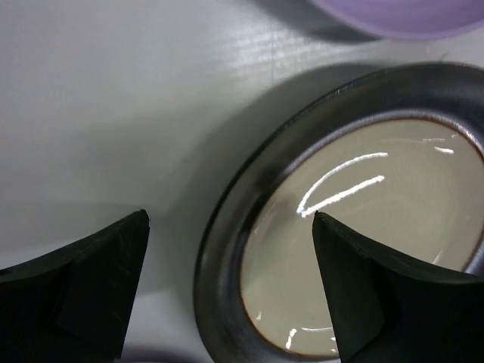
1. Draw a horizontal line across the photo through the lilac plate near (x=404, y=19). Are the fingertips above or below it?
below
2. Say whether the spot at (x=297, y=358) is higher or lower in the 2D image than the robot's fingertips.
lower
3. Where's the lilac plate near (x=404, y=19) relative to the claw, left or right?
right
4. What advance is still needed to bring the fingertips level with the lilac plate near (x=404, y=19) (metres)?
0.057 m
